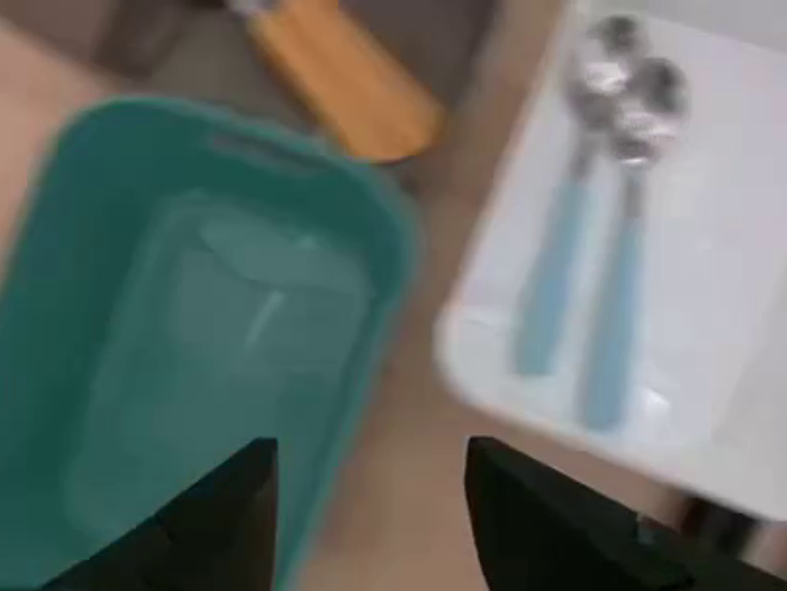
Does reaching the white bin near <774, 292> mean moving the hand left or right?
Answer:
right
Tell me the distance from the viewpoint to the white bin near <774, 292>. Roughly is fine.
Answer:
0.27 m
